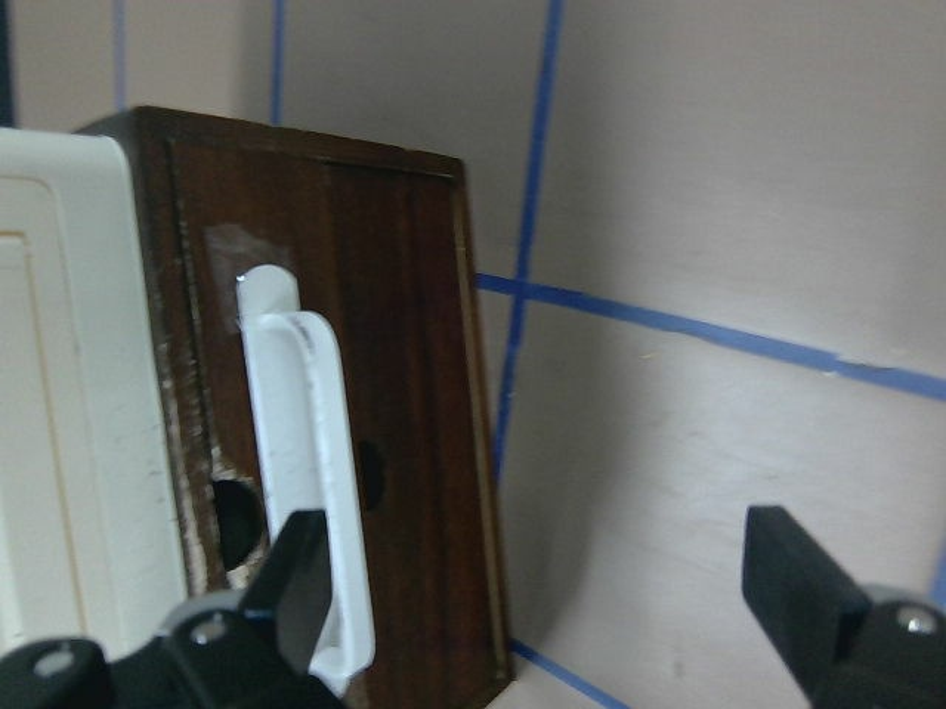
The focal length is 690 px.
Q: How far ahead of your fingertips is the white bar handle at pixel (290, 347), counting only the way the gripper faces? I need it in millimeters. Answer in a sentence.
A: The remaining forward travel before the fingers are even with the white bar handle at pixel (290, 347) is 141 mm.
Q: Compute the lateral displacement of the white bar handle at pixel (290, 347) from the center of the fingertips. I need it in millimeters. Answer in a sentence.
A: Seen from the wrist camera, the white bar handle at pixel (290, 347) is offset from the fingertips by 98 mm to the left.
